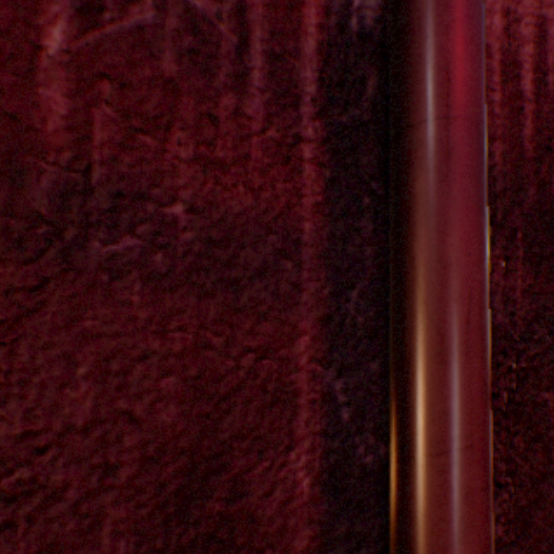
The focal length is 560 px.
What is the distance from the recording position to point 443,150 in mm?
1077

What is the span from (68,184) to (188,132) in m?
0.26

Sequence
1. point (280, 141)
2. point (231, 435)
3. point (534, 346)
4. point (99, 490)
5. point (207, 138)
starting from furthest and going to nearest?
point (534, 346), point (280, 141), point (207, 138), point (231, 435), point (99, 490)

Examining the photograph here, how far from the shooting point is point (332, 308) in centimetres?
122

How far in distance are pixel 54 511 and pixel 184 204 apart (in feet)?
1.96

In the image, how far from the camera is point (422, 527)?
97cm

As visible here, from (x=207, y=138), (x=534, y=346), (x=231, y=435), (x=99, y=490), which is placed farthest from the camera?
(x=534, y=346)

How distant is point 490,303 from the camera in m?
1.46

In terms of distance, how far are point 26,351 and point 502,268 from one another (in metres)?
1.18

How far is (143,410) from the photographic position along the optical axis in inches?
39.2

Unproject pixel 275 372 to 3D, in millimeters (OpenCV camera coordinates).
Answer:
(-4, 200, 1132)

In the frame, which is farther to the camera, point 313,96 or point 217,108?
point 313,96

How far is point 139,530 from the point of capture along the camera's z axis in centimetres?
96

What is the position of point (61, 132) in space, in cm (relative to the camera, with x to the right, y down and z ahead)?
(-38, -25, 100)

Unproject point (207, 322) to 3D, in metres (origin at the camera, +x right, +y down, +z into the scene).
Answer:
(-0.14, 0.09, 1.08)

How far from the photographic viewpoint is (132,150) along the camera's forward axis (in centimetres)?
106

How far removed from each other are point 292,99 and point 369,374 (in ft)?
2.06

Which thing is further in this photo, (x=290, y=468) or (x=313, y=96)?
(x=313, y=96)

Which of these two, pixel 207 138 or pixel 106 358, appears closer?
pixel 106 358

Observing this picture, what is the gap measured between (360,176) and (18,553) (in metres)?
1.01

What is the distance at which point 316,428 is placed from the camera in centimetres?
116

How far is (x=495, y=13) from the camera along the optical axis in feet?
5.29

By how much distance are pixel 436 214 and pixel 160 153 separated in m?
0.54
